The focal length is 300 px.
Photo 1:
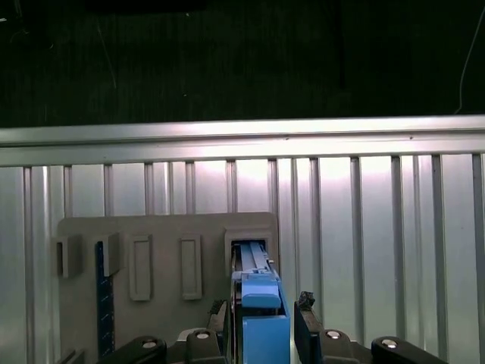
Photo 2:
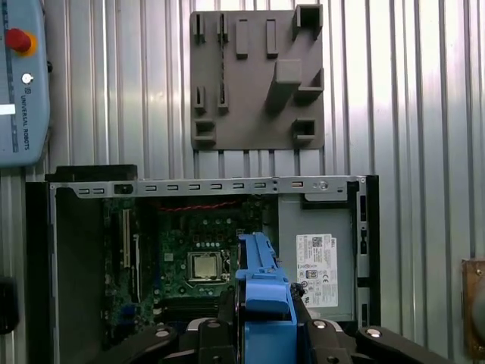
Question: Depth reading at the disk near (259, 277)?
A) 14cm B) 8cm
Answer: A) 14cm

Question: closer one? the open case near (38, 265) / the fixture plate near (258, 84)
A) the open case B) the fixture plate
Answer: A) the open case

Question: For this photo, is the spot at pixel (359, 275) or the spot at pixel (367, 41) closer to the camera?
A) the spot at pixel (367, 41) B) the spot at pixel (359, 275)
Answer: B) the spot at pixel (359, 275)

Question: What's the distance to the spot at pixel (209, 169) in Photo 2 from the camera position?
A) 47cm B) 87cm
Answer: A) 47cm

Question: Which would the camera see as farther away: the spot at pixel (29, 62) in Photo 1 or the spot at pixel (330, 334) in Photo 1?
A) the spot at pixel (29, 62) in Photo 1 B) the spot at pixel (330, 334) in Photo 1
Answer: A) the spot at pixel (29, 62) in Photo 1

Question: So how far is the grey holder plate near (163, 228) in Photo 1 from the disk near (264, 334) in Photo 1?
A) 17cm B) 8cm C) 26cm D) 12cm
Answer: A) 17cm

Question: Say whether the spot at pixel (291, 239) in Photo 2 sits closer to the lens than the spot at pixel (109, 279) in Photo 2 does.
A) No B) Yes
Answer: B) Yes

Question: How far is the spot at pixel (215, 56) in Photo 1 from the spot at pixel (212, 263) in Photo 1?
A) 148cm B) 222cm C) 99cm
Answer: C) 99cm

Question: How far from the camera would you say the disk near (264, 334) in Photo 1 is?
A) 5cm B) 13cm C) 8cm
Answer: B) 13cm

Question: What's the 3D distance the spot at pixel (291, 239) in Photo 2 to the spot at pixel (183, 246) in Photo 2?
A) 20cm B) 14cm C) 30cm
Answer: A) 20cm

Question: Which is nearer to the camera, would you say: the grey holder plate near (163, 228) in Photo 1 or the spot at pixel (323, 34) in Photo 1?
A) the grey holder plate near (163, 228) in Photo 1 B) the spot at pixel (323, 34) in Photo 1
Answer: A) the grey holder plate near (163, 228) in Photo 1

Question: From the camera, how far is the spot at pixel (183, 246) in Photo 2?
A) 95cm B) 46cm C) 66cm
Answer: B) 46cm

